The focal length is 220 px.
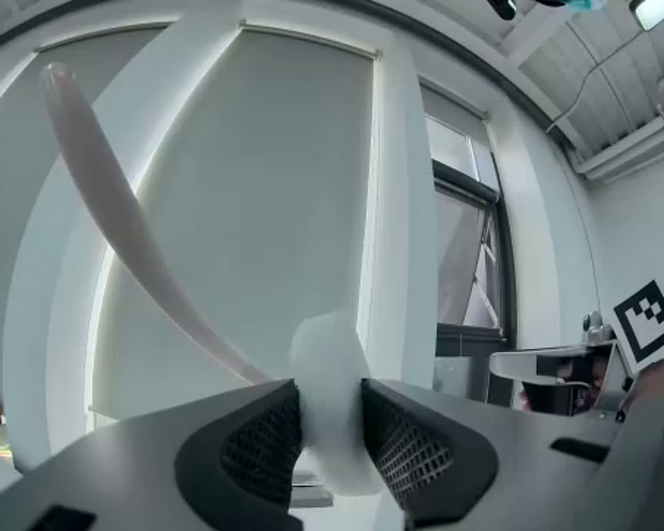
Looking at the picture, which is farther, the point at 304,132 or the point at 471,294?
the point at 471,294

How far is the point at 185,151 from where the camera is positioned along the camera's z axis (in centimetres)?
66.0

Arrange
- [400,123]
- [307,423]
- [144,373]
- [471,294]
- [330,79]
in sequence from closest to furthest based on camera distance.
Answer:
[307,423], [144,373], [400,123], [330,79], [471,294]

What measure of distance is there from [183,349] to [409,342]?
614mm

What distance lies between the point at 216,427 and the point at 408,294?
1.689ft

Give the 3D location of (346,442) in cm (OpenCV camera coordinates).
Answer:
(0.7, 8.8, 9.2)

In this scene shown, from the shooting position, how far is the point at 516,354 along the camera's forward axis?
183mm

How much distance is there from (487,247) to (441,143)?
74.8 cm

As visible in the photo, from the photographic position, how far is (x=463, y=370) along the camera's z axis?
3.854ft

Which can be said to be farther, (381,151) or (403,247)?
(381,151)

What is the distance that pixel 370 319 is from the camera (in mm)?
648

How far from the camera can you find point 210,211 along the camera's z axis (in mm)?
643

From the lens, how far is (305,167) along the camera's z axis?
0.764m

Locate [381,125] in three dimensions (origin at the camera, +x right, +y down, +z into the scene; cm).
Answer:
(21.1, -60.1, 85.2)

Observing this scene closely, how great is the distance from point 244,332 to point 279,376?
0.539 feet

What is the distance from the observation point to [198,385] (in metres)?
0.530

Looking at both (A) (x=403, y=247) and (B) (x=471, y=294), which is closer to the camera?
(A) (x=403, y=247)

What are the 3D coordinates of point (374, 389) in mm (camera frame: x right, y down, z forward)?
(19, 57, 92)

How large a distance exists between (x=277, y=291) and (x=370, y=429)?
0.584 m

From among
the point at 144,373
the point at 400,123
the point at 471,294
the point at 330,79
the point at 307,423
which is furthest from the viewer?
the point at 471,294

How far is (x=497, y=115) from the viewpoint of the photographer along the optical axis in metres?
1.220

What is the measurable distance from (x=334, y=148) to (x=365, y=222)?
326mm

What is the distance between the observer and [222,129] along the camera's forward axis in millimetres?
714
